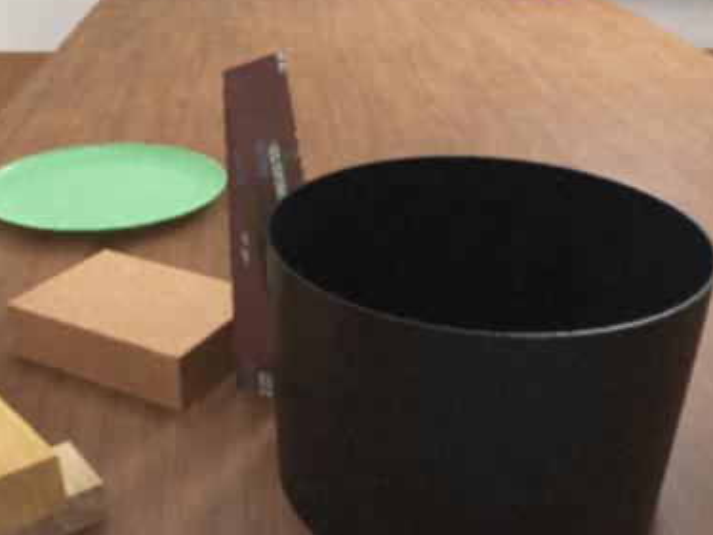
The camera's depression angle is 26°.
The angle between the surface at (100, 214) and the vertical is 90°.
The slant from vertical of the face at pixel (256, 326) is 0°.
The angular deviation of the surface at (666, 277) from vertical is 2°.
